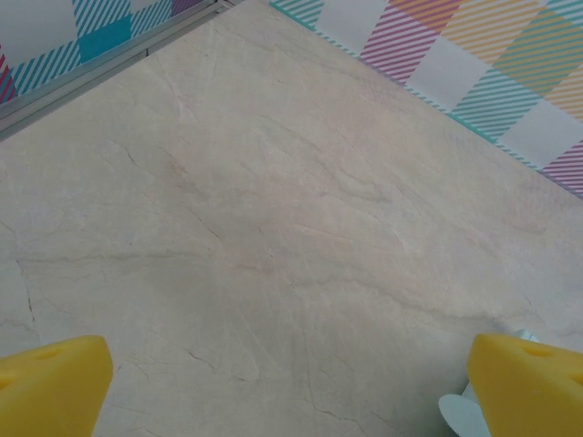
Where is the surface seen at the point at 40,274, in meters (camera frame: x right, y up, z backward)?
(-0.177, -0.039, -0.255)

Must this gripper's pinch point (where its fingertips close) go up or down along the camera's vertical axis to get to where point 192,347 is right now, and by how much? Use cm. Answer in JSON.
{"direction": "down", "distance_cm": 5.9}

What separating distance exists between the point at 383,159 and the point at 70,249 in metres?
0.35

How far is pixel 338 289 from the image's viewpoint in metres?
0.33

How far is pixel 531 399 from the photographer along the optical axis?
72mm

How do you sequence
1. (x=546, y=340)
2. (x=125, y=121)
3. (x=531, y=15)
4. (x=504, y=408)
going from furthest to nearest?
(x=531, y=15)
(x=546, y=340)
(x=125, y=121)
(x=504, y=408)

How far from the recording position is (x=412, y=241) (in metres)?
0.39

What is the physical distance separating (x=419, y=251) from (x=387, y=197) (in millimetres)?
72

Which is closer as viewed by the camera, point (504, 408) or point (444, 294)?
point (504, 408)

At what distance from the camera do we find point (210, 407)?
245mm

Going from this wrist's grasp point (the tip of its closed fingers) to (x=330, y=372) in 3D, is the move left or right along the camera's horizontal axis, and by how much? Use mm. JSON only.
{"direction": "right", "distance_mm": 34}

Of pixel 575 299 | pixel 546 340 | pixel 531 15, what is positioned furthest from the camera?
pixel 531 15

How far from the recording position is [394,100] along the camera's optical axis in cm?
52.6

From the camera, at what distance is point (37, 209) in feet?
0.91

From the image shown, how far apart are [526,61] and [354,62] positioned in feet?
0.77

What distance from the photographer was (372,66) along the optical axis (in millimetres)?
576

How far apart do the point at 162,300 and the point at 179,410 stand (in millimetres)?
78

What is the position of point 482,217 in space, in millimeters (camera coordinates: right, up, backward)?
(247, 3, -448)

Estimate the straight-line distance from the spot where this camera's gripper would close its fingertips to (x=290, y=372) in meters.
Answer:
0.20

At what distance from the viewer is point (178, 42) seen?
44.0cm

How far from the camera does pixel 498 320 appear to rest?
0.37 metres

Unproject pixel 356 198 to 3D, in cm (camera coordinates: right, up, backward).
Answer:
(7.8, 2.4, -39.6)

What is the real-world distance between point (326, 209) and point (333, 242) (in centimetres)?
3.9

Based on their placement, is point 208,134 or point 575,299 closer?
point 208,134

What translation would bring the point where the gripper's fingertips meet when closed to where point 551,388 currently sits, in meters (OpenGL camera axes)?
(0.049, 0.004, 0.027)

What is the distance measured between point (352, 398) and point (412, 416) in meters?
0.05
